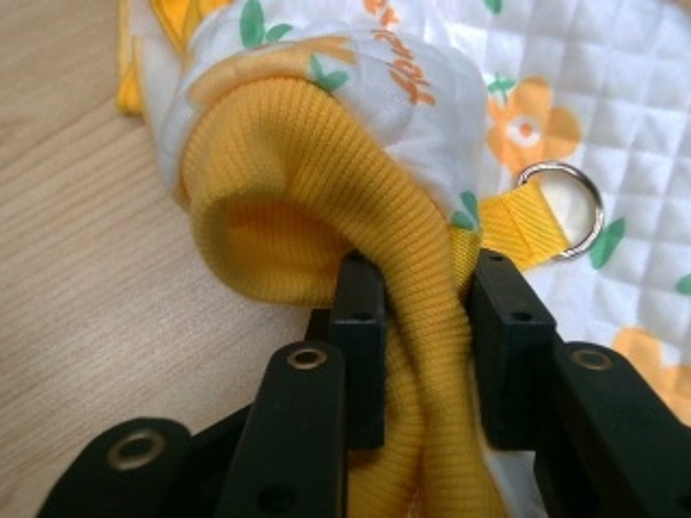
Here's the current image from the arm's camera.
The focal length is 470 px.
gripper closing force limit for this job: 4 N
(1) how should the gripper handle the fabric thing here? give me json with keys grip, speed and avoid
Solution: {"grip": "gentle but firm pinch on the fabric", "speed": "slow", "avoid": "snagging the metal ring or overstretching the ribbed part"}
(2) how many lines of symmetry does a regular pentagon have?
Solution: A regular pentagon has five lines of symmetry.
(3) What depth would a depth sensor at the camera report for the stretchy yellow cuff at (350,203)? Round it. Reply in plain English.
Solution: Close to 3 inches.
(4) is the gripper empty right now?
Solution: no, it's holding fabric
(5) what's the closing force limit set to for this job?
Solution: The closing force limit is 4 N.
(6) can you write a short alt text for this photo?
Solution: A black gripper pinches the ribbed yellow edge of a quilted white fabric item with a flower print on a wood-look surface.
